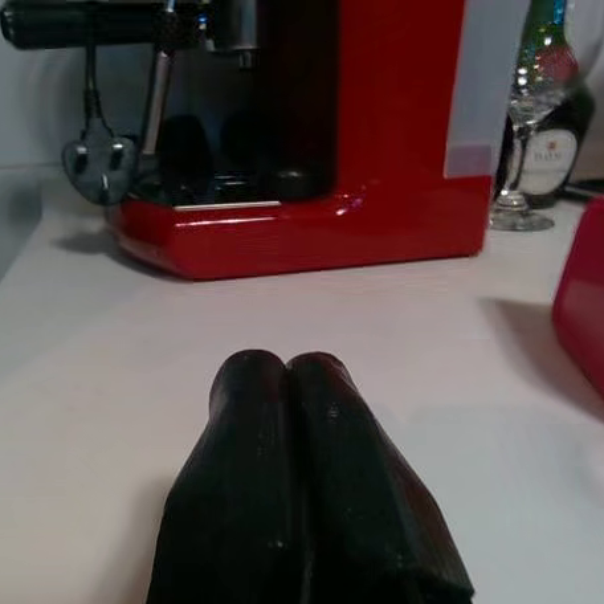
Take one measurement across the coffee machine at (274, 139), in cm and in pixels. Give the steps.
Physical span ≈ 25.8 cm
Edge pixels: (80, 139), (498, 139)
Span in pixels = 498 - 80 = 418 px
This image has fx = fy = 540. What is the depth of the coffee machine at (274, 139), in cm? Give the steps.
Depth = focal length * physical span / span in pixels = 540 * 25.8 / 418 = 33.3 cm
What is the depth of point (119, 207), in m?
0.347
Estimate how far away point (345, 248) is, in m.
0.332
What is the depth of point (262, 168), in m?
0.334
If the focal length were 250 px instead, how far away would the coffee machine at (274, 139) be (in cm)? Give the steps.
Depth = focal length * physical span / span in pixels = 250 * 25.8 / 418 = 15.4 cm
